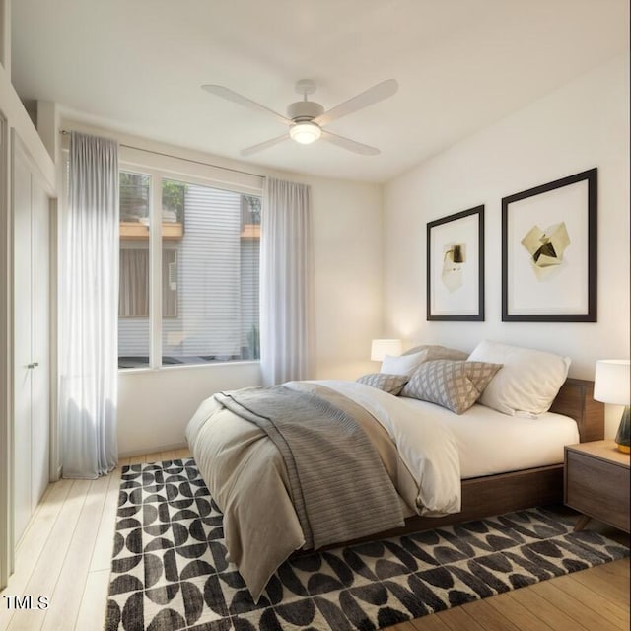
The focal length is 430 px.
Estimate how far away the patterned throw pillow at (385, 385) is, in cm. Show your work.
Opposite edges: (358, 377), (401, 393)
Physical size ≈ 33.4 cm
Size in pixels = √((401 − 358)² + (393 − 377)²) = 46 px
Depth = focal length × physical size / size in pixels = 430 × 33.4 / 46 = 312.2 cm
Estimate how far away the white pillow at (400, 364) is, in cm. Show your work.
Opposite edges: (380, 366), (425, 359)
Physical size ≈ 36.2 cm
Size in pixels = √((425 − 380)² + (366 − 359)²) = 46 px
Depth = focal length × physical size / size in pixels = 430 × 36.2 / 46 = 338.4 cm
